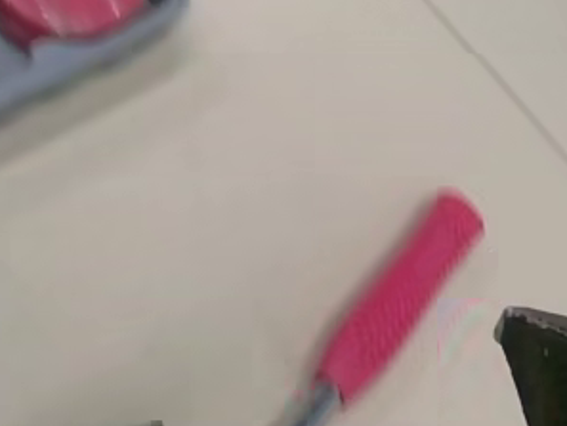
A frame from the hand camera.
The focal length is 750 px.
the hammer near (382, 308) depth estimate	26.5 centimeters.
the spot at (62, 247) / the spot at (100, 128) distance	4.9 centimeters.
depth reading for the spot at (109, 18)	26.0 centimeters.
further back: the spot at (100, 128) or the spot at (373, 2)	The spot at (373, 2).
